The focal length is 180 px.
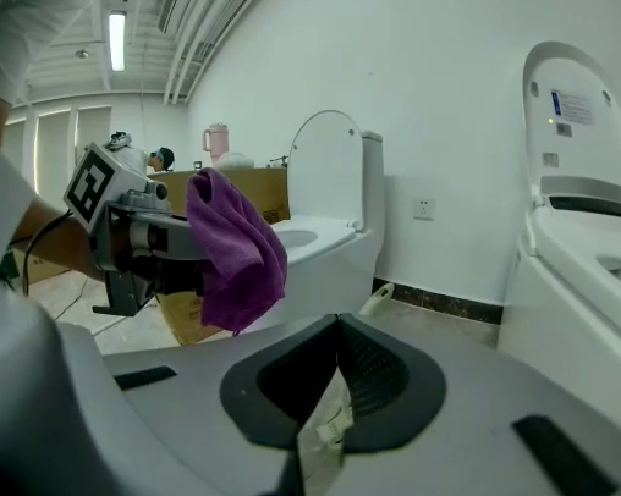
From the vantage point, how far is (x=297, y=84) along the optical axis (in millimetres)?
858

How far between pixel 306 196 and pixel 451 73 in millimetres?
724

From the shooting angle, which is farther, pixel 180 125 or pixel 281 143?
pixel 180 125

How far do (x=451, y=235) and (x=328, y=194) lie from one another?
1.564 ft

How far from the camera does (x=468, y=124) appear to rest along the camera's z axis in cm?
39.1

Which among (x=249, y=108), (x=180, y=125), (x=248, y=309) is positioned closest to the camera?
(x=248, y=309)

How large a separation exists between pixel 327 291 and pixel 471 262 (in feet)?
1.746

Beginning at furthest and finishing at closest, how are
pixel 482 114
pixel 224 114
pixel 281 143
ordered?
pixel 224 114 → pixel 281 143 → pixel 482 114

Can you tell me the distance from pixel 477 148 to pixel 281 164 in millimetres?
988

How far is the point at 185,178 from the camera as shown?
22.10 inches

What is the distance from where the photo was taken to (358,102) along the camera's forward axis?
0.649 meters

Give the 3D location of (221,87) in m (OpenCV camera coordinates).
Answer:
(-1.111, -1.822, 1.613)

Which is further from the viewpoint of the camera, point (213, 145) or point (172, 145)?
point (172, 145)

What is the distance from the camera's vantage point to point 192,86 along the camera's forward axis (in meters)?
2.267

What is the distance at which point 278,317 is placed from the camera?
42.1cm

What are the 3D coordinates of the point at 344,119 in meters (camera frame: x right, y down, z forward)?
(0.097, -0.405, 0.489)

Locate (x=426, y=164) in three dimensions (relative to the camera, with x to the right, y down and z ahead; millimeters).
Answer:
(417, -301, 546)

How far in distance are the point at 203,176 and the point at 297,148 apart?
622mm

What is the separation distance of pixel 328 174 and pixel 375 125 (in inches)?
13.25

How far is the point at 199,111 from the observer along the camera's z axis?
7.751 feet

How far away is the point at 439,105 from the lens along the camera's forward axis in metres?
0.436

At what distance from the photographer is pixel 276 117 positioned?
3.486 feet

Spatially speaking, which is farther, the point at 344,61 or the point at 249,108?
the point at 249,108
